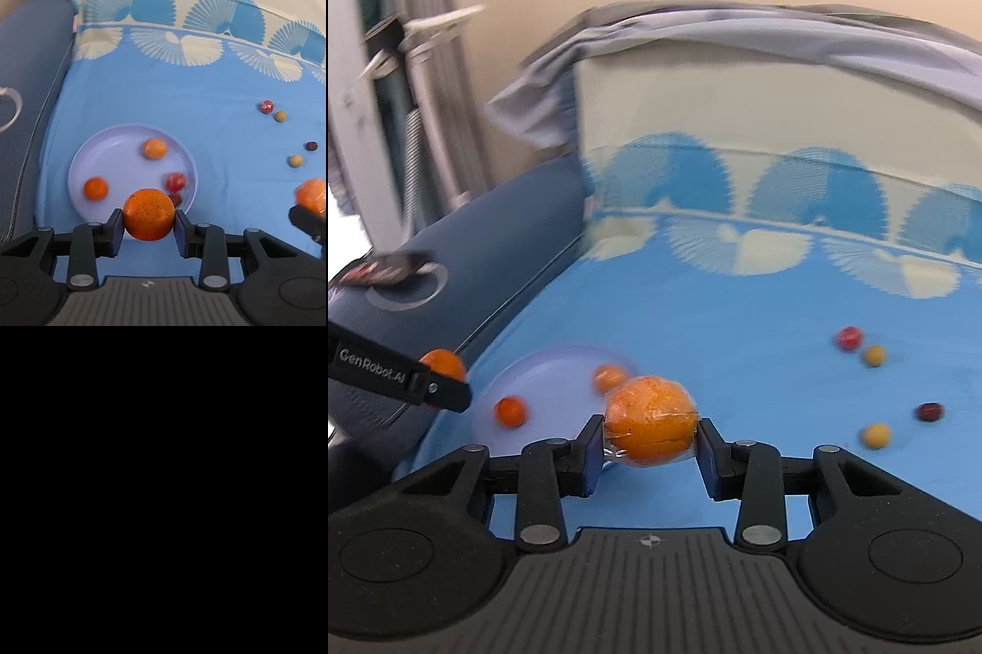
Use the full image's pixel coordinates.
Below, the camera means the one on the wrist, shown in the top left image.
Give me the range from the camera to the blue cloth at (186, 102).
around 47.5 centimeters
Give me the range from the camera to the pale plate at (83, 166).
around 35.2 centimeters
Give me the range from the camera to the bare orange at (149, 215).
around 13.4 centimeters
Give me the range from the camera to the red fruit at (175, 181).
around 34.6 centimeters
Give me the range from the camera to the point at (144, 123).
around 43.1 centimeters
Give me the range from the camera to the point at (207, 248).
around 8.3 centimeters
